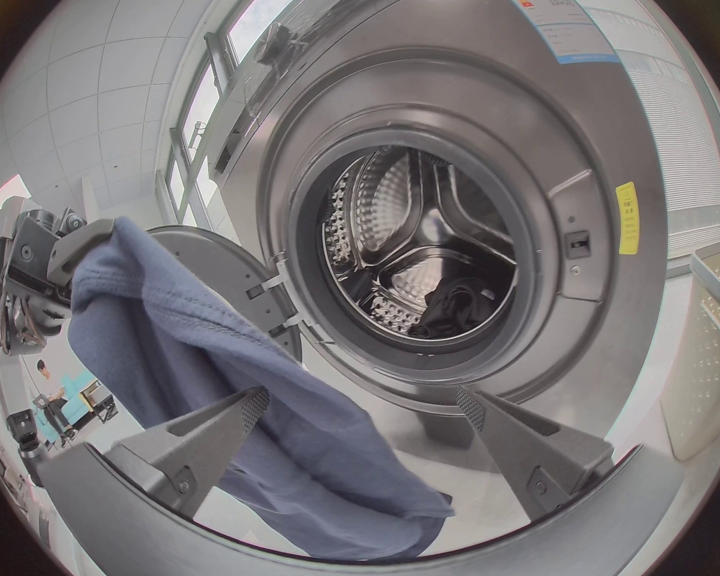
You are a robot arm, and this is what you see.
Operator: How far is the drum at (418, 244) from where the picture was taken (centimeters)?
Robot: 48
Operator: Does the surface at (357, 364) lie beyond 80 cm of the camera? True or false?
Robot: False
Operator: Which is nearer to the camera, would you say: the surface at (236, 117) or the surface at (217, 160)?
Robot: surface at (236, 117)
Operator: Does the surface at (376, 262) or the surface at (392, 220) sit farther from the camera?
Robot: surface at (376, 262)
